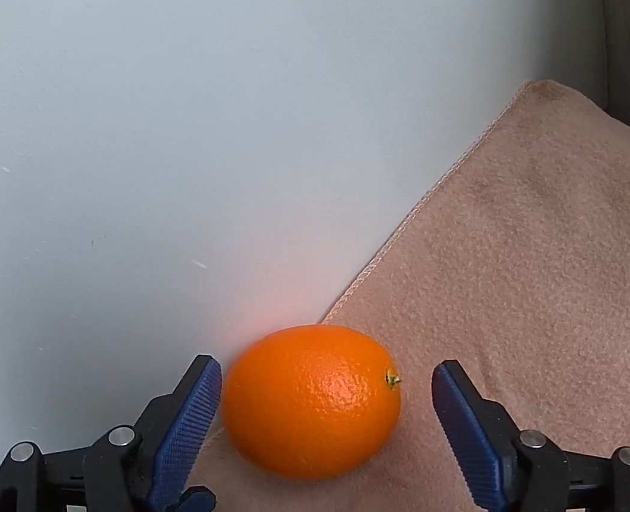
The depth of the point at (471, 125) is 15.1 centimetres.
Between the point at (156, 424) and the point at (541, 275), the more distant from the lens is the point at (541, 275).
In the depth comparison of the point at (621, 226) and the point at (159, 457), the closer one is the point at (159, 457).
